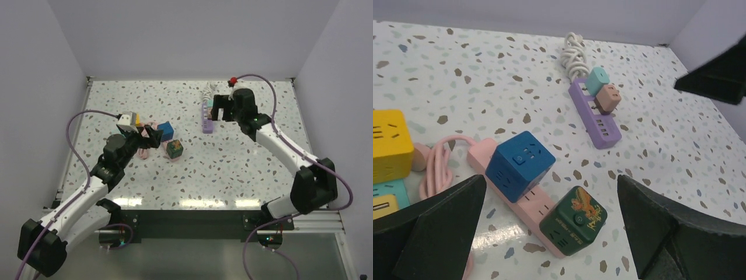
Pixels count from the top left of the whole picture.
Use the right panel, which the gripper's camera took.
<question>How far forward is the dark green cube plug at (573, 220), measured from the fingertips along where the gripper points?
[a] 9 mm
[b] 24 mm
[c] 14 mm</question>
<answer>b</answer>
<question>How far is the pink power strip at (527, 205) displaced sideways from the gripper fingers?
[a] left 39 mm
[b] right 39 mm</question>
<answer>a</answer>
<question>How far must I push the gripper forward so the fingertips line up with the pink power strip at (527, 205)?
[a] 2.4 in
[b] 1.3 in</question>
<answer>a</answer>
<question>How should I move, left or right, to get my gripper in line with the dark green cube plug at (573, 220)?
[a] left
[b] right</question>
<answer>b</answer>
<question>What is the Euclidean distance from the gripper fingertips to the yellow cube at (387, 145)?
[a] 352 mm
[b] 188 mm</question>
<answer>b</answer>
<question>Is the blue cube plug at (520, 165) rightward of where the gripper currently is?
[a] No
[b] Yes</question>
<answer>a</answer>
